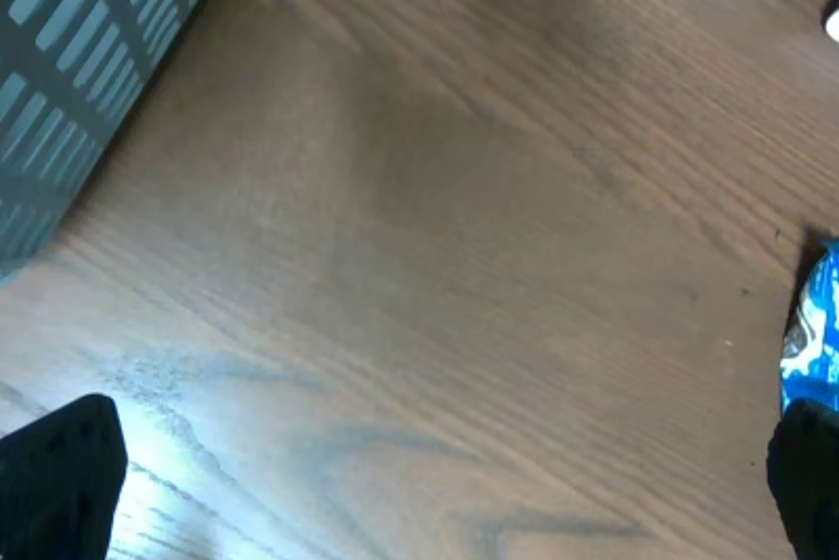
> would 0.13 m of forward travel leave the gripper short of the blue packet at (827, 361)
yep
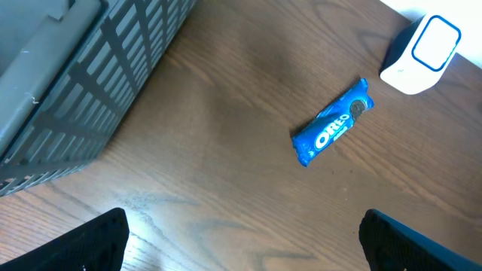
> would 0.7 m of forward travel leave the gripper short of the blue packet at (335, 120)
nope
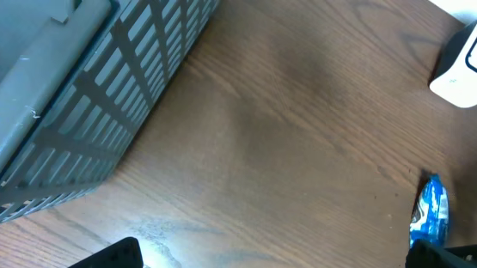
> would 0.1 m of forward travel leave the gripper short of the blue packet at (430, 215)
yep
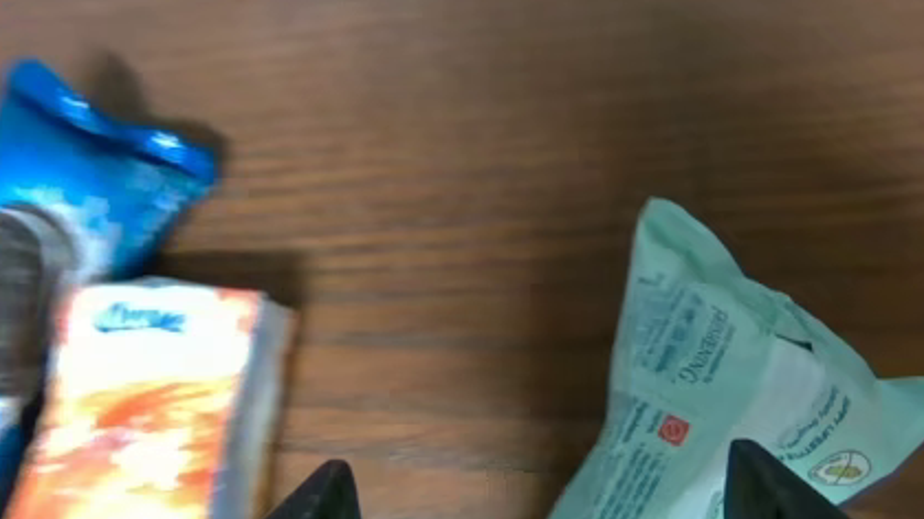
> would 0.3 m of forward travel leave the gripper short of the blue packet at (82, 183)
nope
